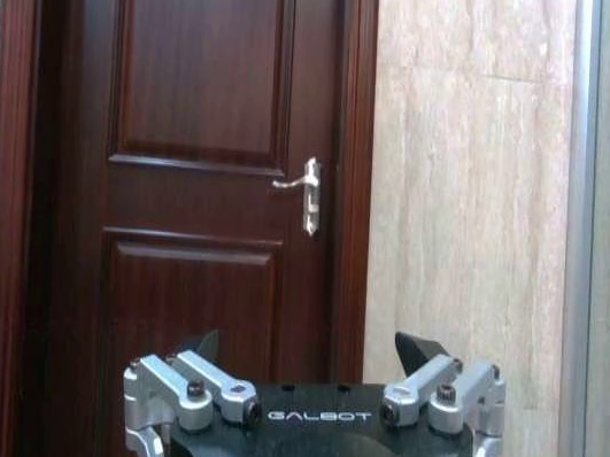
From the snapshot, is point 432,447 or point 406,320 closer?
point 432,447

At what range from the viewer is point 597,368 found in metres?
0.885

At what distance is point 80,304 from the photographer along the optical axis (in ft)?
2.895

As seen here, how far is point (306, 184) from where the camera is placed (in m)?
0.943

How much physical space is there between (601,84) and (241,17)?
2.845 ft

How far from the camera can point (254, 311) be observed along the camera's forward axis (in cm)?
93.8

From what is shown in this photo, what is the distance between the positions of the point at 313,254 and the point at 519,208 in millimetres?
503

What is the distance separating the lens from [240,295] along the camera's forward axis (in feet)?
3.064

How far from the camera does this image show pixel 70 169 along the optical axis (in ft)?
2.878

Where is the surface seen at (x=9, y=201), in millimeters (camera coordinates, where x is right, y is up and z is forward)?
(-621, 43, 755)

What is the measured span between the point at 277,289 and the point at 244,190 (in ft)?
0.676

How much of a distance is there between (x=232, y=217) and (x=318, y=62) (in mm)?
371

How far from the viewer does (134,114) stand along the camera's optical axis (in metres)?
0.900

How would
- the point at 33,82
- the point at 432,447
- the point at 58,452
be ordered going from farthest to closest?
the point at 58,452 > the point at 33,82 > the point at 432,447

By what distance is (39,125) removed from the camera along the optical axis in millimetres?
790

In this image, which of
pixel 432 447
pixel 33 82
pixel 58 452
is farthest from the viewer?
pixel 58 452

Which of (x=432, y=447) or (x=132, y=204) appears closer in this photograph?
(x=432, y=447)

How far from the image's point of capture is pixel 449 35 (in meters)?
0.905

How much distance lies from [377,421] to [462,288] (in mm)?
841

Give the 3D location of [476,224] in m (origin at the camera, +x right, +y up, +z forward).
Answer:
(0.403, 0.008, 0.906)

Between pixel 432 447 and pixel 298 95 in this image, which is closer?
pixel 432 447

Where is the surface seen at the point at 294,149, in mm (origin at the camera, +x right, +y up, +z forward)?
(-29, 150, 953)

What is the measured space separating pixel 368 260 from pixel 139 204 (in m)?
0.559
